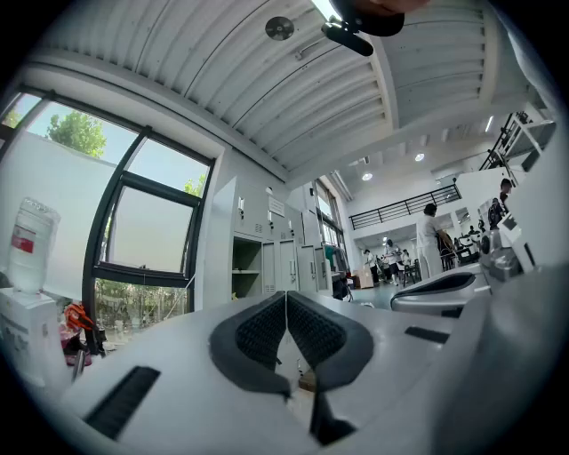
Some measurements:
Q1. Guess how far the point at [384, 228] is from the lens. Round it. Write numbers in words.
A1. Seventeen feet

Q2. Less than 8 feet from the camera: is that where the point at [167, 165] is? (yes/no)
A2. Yes

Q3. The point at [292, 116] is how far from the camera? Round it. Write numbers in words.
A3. Five feet

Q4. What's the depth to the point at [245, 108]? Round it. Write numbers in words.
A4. Four feet

